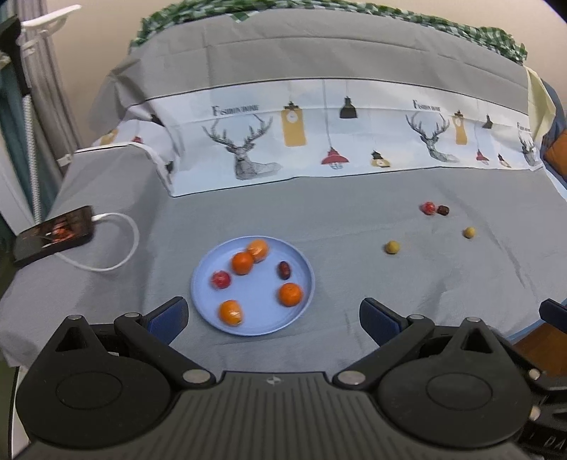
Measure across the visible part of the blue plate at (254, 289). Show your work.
Real size ≈ 19.8 cm
Edges: (191, 286), (314, 286)
Apparent size = 314 − 191 = 123 px
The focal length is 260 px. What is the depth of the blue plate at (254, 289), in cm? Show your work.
Distance from the camera = focal length × real size ÷ apparent size = 260 × 19.8 ÷ 123 = 41.9 cm
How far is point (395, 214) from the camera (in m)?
0.547
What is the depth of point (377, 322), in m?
0.113
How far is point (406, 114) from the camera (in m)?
0.685
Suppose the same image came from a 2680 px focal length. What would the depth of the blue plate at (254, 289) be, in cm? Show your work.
Distance from the camera = focal length × real size ÷ apparent size = 2680 × 19.8 ÷ 123 = 431.4 cm
